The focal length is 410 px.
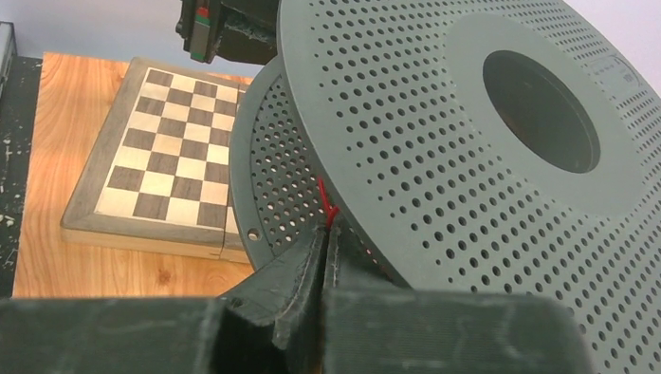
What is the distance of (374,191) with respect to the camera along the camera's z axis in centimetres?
9.5

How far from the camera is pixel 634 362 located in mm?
105

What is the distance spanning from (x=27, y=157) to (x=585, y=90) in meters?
0.51

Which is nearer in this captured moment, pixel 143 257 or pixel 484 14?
pixel 484 14

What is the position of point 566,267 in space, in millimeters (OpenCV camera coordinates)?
(65, 22, 111)

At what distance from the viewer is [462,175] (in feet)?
0.36

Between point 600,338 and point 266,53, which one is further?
point 266,53

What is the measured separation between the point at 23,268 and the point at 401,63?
1.252ft

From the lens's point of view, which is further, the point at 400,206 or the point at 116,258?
the point at 116,258

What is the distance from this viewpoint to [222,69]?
651 mm

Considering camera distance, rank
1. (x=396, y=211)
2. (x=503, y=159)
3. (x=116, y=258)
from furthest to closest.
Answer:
(x=116, y=258), (x=503, y=159), (x=396, y=211)

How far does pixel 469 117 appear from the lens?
12.3 centimetres

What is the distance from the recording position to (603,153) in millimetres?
148

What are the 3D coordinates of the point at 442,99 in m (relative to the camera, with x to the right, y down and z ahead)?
(0.034, -0.027, 0.122)

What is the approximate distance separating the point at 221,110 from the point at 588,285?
0.50m

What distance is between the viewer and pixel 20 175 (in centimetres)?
42.2

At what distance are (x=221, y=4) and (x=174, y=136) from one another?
32.6 centimetres

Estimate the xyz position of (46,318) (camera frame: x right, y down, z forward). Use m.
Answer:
(-0.023, 0.011, 0.034)

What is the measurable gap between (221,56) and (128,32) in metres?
0.46

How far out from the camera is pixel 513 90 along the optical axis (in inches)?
6.54

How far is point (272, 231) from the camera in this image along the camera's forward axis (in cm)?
15.3

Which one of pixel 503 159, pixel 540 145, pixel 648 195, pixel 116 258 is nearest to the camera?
pixel 503 159

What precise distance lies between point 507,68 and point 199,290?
34.4 cm
